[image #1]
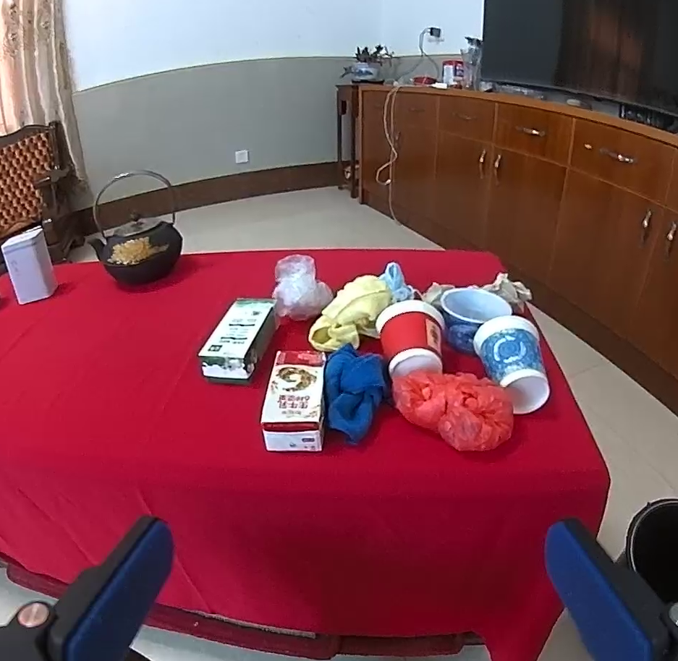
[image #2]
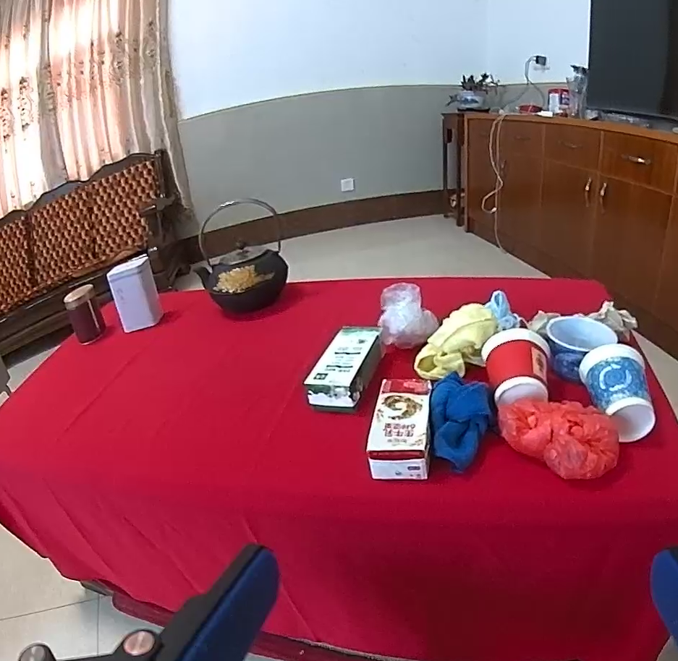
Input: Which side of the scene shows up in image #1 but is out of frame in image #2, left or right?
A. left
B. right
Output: B. right
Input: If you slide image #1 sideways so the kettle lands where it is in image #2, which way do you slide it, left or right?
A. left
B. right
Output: B. right
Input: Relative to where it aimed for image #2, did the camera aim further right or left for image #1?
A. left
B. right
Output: B. right
